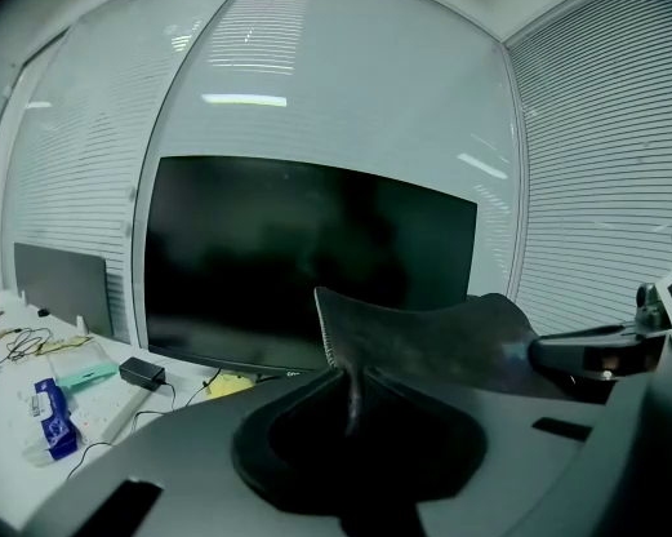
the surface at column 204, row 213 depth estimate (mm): 271
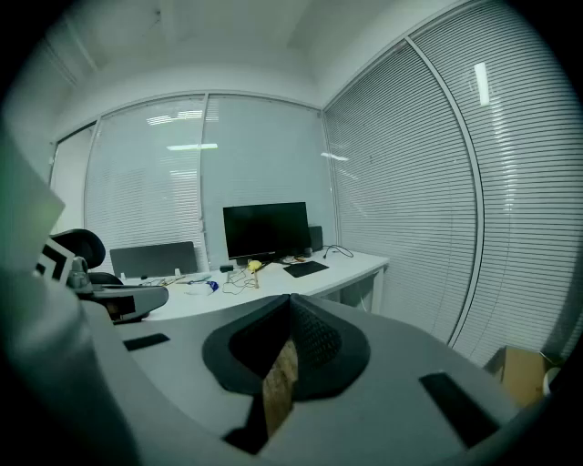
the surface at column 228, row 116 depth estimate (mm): 949
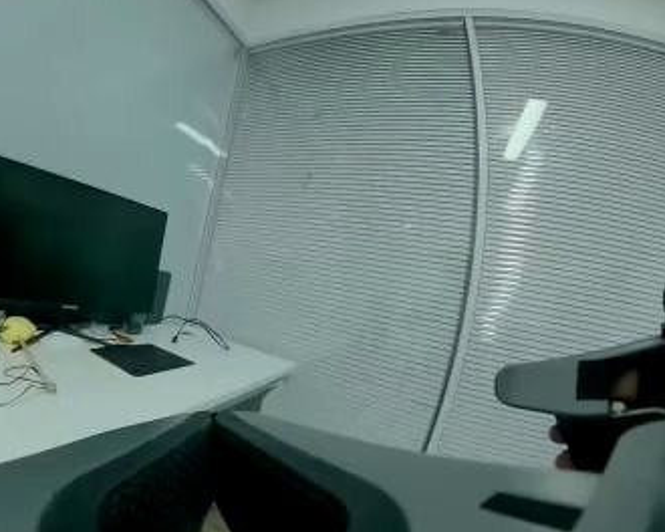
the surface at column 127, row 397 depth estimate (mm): 476
